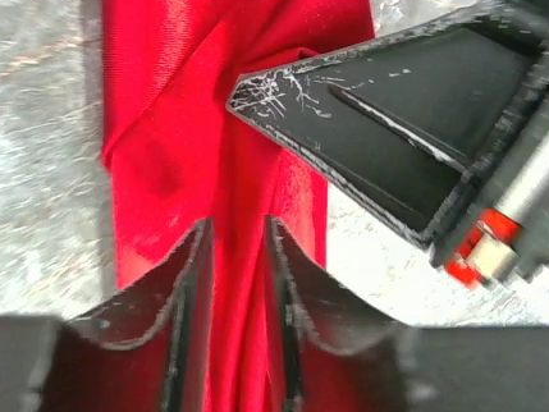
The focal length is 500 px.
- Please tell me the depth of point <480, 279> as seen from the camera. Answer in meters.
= 0.128
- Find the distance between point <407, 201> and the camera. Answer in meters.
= 0.148
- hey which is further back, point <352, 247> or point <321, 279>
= point <352, 247>
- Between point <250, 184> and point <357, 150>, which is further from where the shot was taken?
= point <250, 184>
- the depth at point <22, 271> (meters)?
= 0.163
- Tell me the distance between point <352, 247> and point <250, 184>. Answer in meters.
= 0.075
